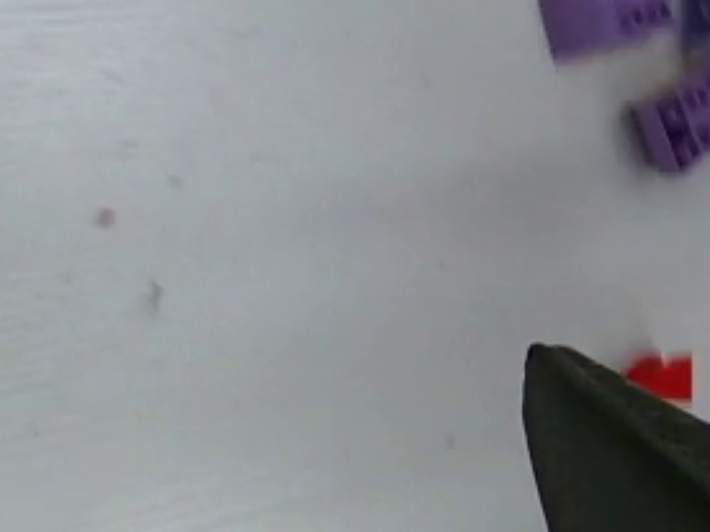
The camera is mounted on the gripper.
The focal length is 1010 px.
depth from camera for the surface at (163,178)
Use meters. 0.291 meters
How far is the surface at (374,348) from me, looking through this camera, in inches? 13.1 inches
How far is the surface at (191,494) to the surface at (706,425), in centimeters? 20.5 centimeters
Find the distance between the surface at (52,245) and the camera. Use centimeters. 26.9 centimeters
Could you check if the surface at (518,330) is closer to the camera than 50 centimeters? yes
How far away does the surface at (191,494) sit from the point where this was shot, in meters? 0.291 meters
